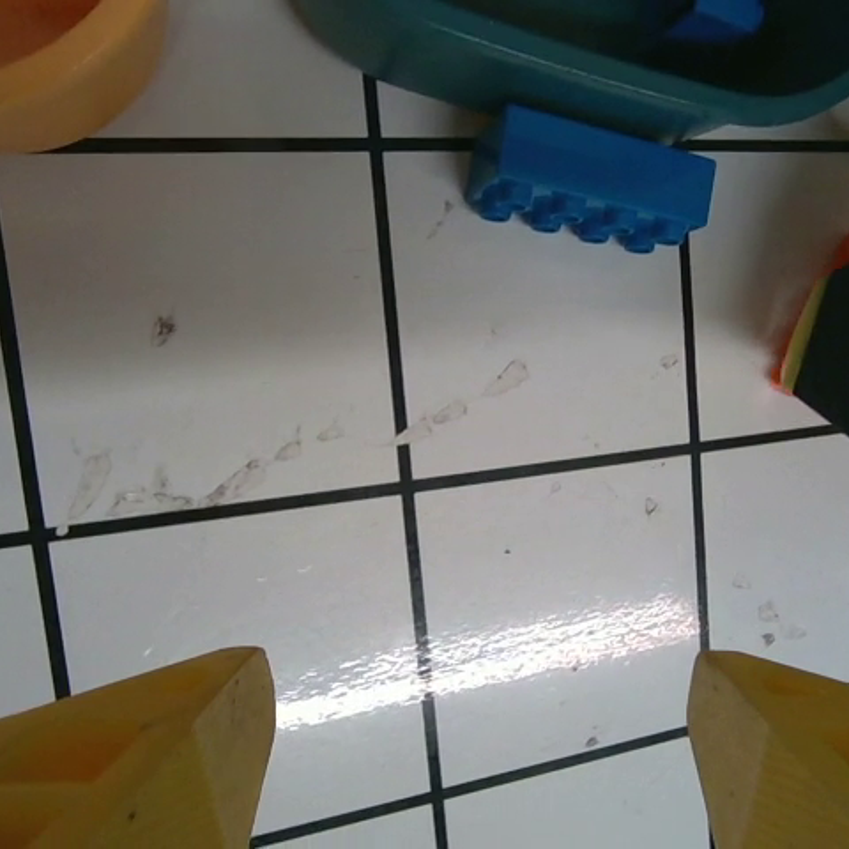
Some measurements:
What sign is the shallow orange rounded plastic tray at pixel <7, 75>'s horizontal offset from centre if rightward counts as positive, negative or positive?
Negative
If the camera panned right, would the dark teal plastic tray at pixel <570, 57>'s distance from the centre of the view grow?
No
